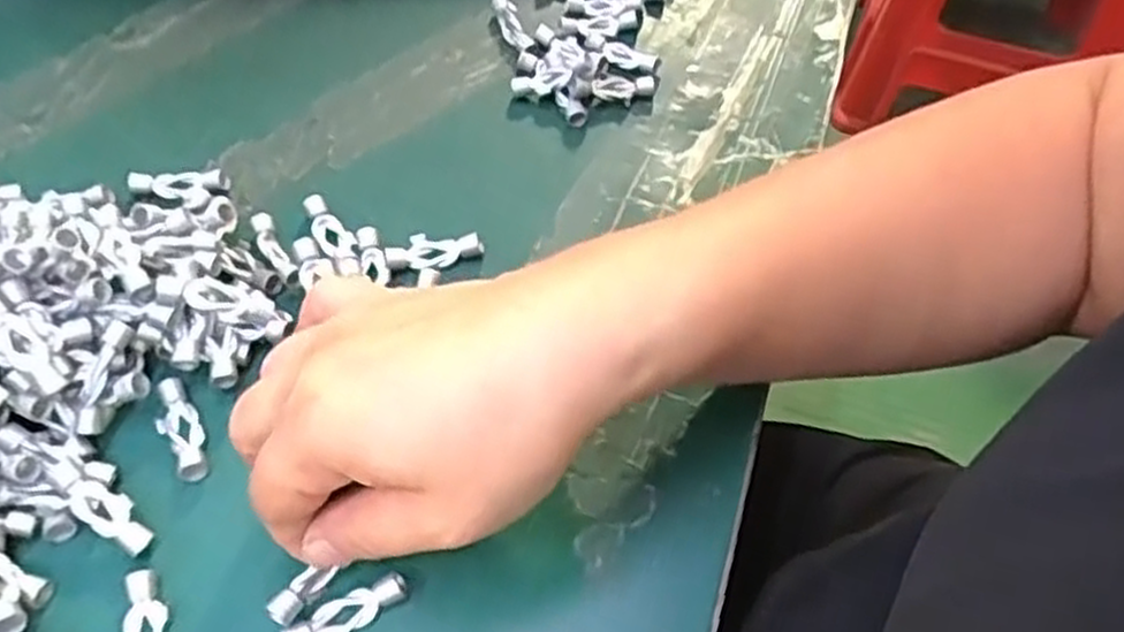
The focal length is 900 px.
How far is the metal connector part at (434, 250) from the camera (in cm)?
34.9
